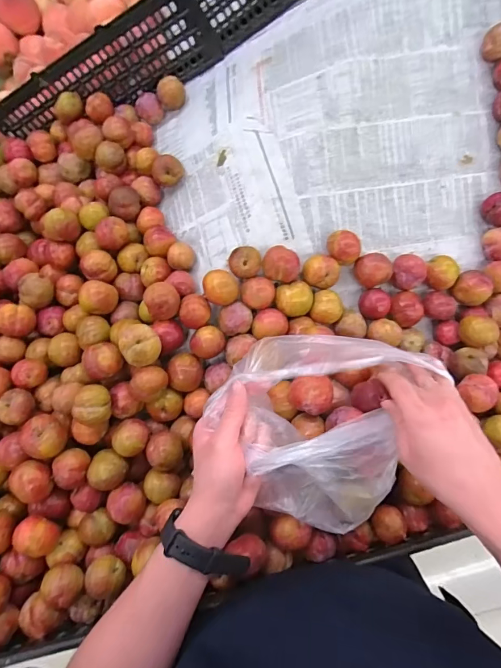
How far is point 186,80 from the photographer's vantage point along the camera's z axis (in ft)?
2.113

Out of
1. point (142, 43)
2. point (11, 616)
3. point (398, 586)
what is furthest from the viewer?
point (142, 43)

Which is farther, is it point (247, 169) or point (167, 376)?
point (247, 169)

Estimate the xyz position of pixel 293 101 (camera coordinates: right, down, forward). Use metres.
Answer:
(0.060, -0.319, 0.540)

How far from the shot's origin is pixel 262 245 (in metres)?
0.531

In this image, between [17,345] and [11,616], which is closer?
[11,616]

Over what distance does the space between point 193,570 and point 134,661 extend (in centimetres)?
7.7

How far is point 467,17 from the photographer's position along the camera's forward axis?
1.754ft

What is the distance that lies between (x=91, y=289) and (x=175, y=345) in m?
0.132

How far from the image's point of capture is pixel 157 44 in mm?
597

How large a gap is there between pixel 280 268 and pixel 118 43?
0.434 meters

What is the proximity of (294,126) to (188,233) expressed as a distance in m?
0.204

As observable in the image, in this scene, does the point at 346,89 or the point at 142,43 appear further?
the point at 142,43

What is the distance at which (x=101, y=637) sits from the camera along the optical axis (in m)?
0.342

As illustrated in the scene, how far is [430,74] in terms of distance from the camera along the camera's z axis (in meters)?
0.529

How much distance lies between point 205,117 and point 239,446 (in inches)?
19.88

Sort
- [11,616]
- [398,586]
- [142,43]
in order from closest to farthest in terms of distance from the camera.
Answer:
1. [398,586]
2. [11,616]
3. [142,43]

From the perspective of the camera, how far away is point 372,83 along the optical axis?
525mm

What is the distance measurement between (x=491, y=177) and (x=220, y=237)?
0.392 m

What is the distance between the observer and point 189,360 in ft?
1.626

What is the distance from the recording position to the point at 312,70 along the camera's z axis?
541 millimetres

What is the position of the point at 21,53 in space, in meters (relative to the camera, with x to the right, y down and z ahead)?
(-0.456, -0.559, 0.783)

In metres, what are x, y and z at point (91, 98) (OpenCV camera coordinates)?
(-0.249, -0.369, 0.616)
